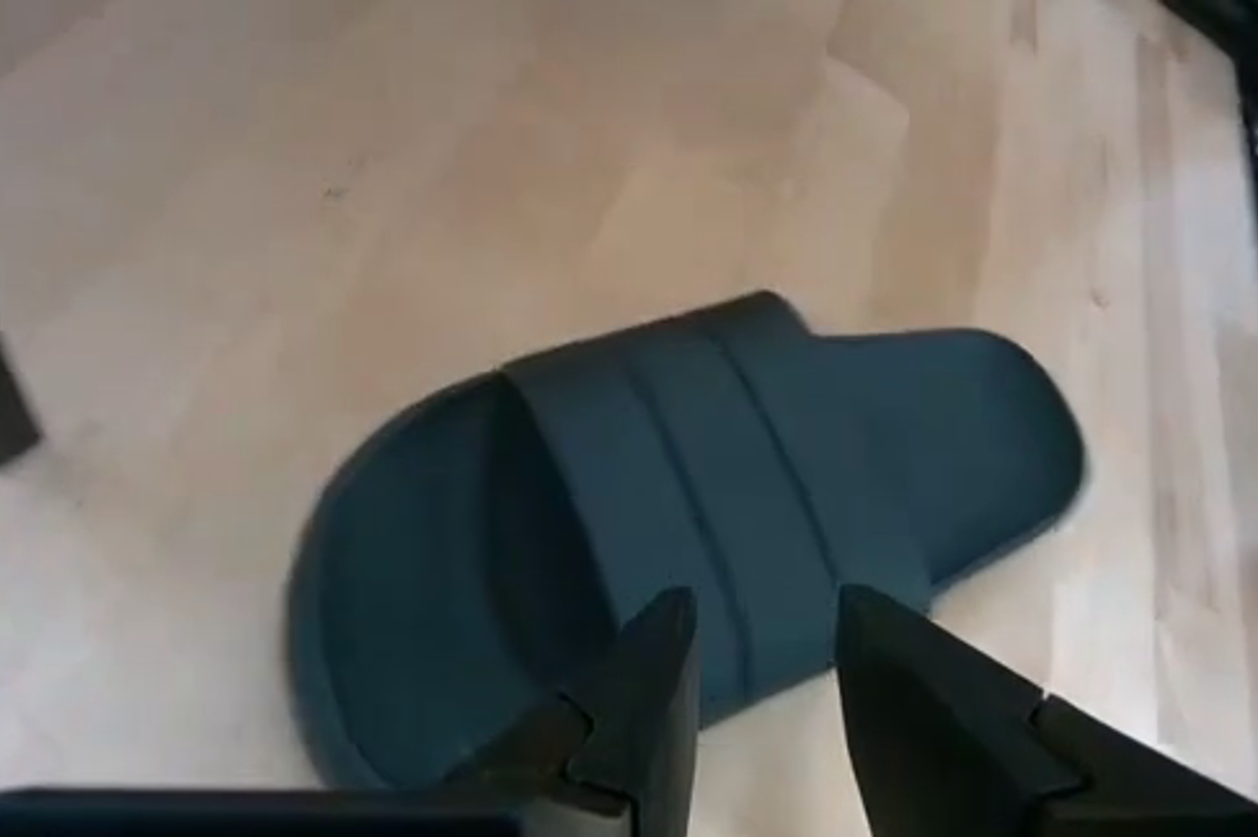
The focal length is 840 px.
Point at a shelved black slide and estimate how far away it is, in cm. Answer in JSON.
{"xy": [745, 461], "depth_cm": 17.0}
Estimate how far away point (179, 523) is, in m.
0.175
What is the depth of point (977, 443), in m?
0.250
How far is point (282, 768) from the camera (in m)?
0.165
